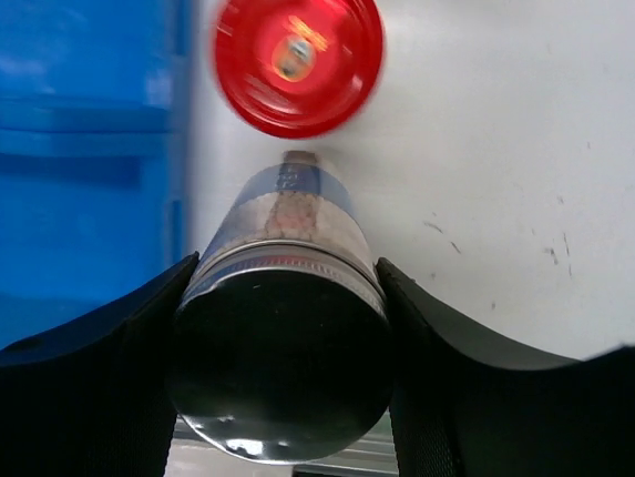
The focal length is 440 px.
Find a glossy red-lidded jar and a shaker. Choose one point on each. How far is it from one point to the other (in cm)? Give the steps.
Glossy red-lidded jar: pixel (298, 47), depth ≈ 15.9 cm
Shaker: pixel (282, 372), depth ≈ 10.2 cm
Difference in the image plane ≈ 9.9 cm
Depth difference = 15.9 - 10.2 = 5.7 cm
Straight-line distance = √(difference in the image plane² + depth difference²) = √(9.9² + 5.7²) = 11.4 cm
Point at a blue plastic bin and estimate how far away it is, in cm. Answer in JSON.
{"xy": [63, 110], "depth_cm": 19.8}
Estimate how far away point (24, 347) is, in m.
0.07
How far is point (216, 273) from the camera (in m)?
0.10
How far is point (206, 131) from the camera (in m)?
0.30
